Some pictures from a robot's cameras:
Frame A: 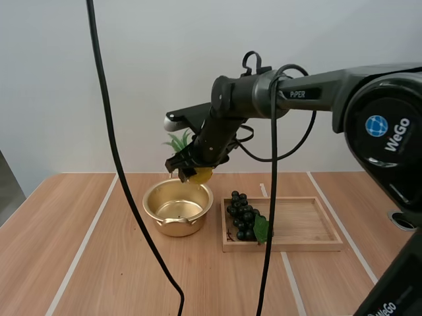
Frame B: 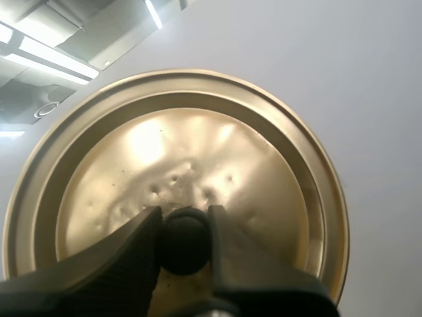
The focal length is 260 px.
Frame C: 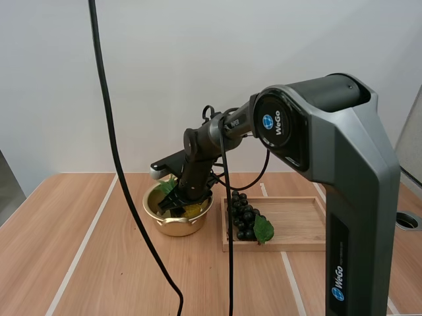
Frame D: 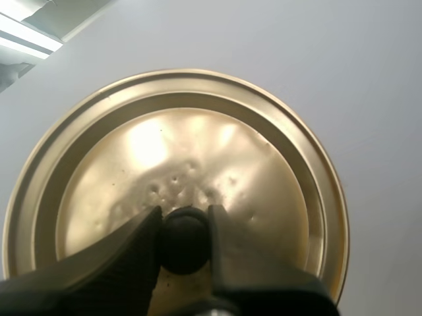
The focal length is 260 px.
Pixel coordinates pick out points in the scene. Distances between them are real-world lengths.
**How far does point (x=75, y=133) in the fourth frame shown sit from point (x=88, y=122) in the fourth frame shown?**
1.0 centimetres.

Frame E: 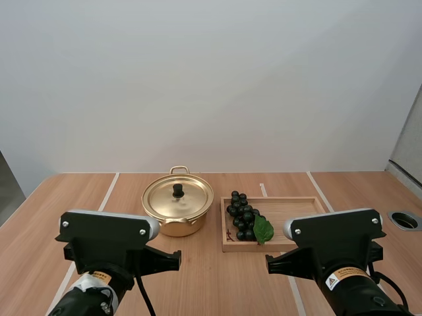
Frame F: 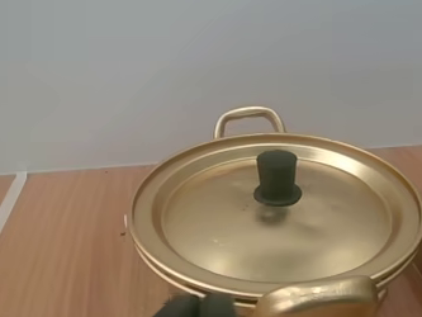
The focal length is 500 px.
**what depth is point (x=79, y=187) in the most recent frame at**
47.0 centimetres.

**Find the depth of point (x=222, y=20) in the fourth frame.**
33.8 centimetres.

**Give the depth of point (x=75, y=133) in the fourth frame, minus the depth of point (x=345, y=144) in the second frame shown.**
-19.4 centimetres.

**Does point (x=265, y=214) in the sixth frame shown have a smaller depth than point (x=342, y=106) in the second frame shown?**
Yes.

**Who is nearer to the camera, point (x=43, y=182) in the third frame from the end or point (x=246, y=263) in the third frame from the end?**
Point (x=246, y=263) in the third frame from the end.

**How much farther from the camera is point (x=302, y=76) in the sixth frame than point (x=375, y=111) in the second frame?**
12.4 centimetres.

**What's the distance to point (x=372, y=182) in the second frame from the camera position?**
33.4 centimetres.

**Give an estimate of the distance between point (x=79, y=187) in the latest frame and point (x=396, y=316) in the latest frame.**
30.5 centimetres.

